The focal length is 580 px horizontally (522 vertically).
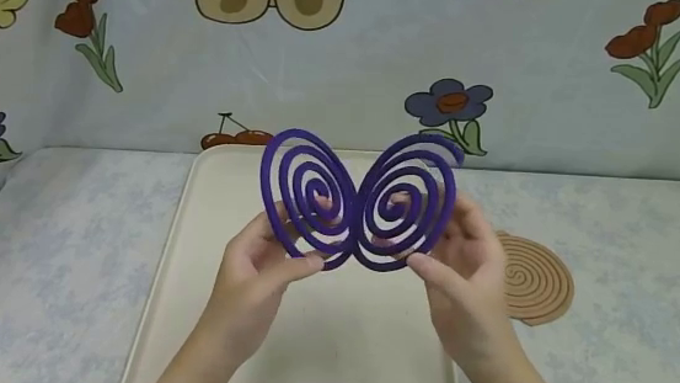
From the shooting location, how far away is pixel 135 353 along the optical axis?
561mm

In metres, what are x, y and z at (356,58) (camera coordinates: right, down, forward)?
(0.018, -0.162, 0.629)

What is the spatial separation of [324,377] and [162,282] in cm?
20.3

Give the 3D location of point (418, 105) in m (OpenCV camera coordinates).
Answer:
(0.093, -0.113, 0.685)

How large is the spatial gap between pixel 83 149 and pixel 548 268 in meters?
0.610

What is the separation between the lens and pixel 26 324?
1.904 feet

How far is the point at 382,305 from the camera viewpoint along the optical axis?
0.611 meters

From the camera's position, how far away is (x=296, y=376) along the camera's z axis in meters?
0.554

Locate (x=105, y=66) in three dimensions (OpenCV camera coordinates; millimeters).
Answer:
(-270, -159, 639)

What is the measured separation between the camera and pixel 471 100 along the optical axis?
0.669 m

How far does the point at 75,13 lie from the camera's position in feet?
2.039

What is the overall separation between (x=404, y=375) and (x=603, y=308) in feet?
0.750

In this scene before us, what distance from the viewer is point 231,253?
0.408 metres

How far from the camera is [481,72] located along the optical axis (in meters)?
0.635

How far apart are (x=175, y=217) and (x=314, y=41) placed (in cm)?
27.9

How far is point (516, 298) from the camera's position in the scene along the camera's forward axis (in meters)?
0.626
